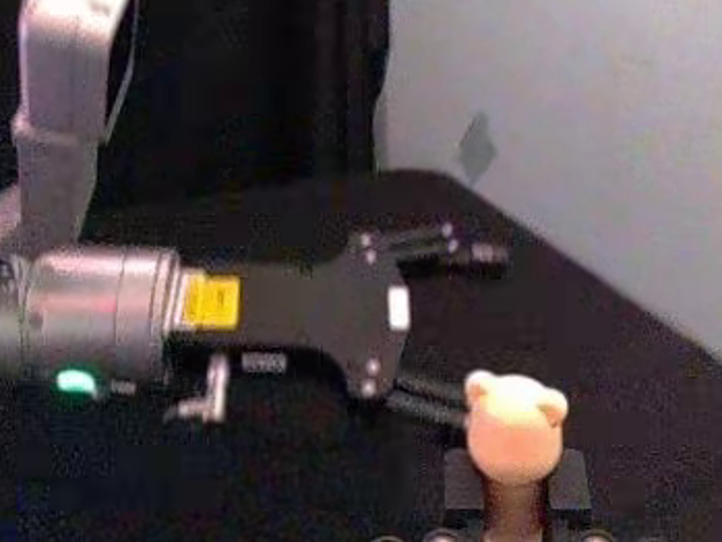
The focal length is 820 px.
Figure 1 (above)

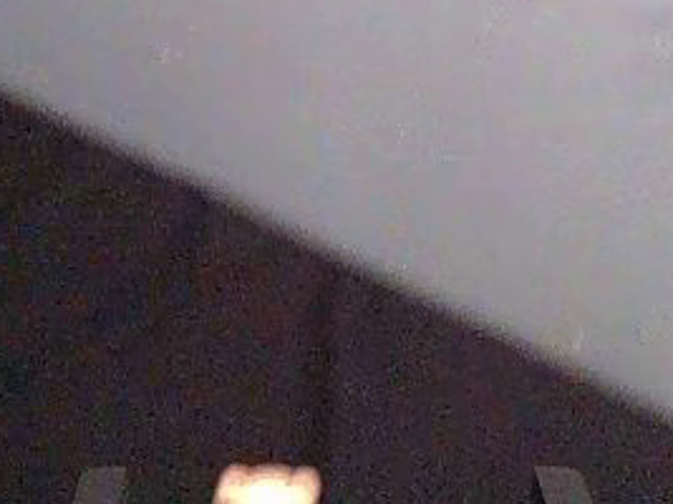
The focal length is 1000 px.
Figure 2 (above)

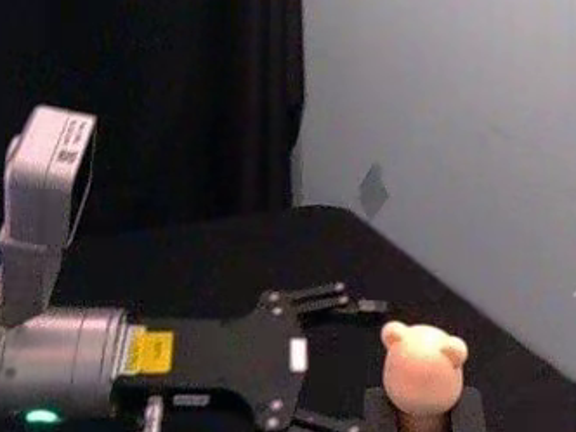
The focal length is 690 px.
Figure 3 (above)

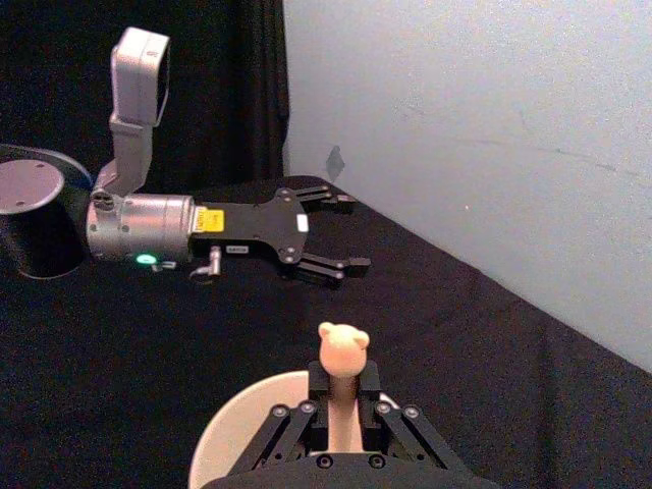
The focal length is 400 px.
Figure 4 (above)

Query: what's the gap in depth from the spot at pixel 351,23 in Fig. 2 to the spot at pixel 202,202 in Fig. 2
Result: around 9.5 cm
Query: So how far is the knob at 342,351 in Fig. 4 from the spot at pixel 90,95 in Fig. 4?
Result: around 85.0 cm
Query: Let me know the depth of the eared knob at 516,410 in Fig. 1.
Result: around 14.2 cm
